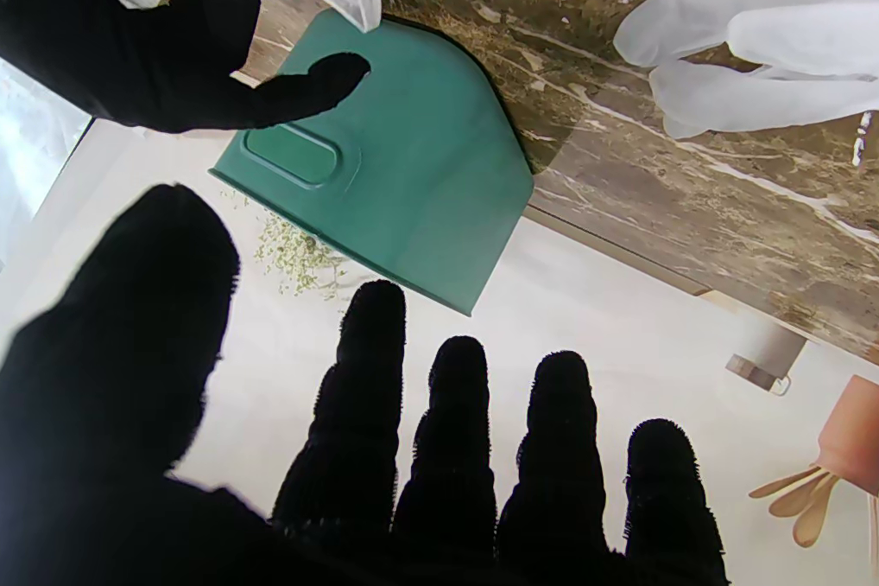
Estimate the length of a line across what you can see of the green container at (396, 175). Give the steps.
Physical size ≈ 14.3 cm
Edge pixels: (337, 248), (456, 47)
Apparent size = √((456 − 337)² + (248 − 47)²) = 234 px
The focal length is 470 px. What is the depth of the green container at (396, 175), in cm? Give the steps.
Depth = focal length × physical size ÷ apparent size = 470 × 14.3 ÷ 234 = 28.7 cm
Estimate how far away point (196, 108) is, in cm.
19.5
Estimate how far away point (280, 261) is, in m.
0.76
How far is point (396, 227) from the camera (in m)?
0.29
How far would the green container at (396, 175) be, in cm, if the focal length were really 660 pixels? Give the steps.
Depth = focal length × physical size ÷ apparent size = 660 × 14.3 ÷ 234 = 40.3 cm
